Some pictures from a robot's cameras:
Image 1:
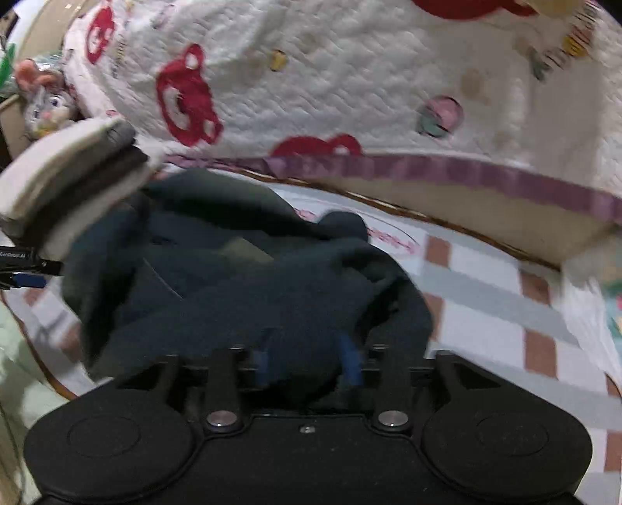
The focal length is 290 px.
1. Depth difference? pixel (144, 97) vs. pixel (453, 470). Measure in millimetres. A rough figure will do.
Approx. 471 millimeters.
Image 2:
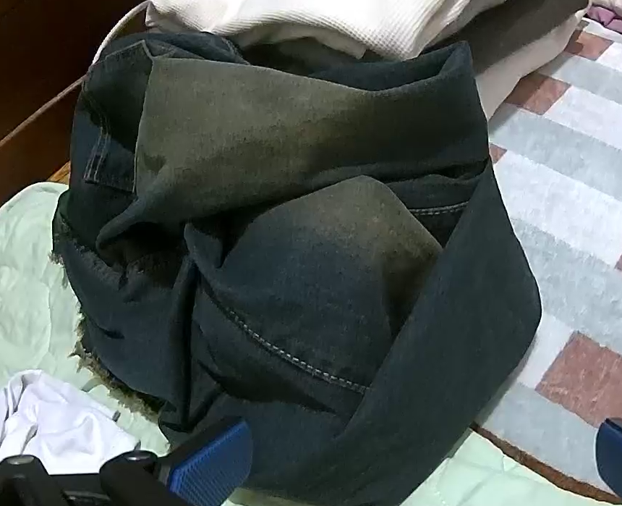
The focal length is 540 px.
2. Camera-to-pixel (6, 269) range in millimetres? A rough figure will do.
Approx. 487 millimeters.
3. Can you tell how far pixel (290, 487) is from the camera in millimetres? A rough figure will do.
Approx. 274 millimeters.
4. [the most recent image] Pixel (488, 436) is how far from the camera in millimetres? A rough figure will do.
Approx. 301 millimeters.
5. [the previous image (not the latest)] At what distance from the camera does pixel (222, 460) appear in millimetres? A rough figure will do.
Approx. 43 millimeters.
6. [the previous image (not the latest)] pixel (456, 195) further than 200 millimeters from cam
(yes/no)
Yes.
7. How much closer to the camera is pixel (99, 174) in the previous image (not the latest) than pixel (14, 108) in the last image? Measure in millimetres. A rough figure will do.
139 millimeters.
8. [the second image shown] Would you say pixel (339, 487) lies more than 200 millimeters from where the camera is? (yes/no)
Yes.
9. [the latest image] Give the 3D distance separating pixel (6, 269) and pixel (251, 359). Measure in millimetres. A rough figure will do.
Approx. 340 millimeters.
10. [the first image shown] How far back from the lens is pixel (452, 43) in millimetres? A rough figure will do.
Approx. 249 millimeters.
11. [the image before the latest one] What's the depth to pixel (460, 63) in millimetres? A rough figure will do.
Approx. 264 millimeters.
